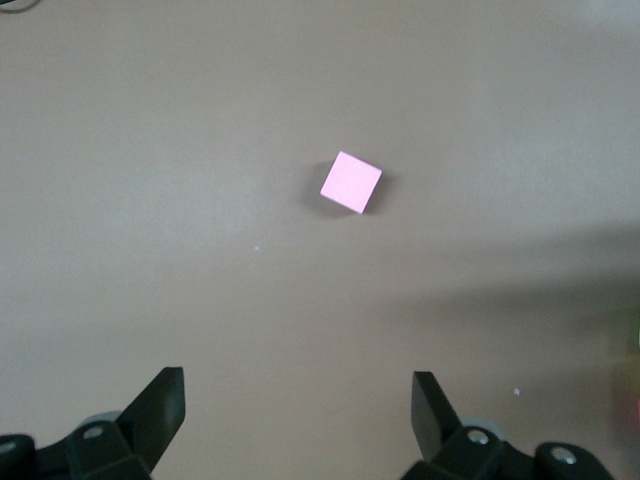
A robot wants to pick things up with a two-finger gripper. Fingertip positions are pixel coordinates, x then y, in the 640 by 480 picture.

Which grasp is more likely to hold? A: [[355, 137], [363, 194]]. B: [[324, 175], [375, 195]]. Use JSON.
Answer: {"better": "B", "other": "finger_hits_object"}

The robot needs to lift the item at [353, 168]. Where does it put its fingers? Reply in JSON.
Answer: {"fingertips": [[323, 171], [376, 197]]}

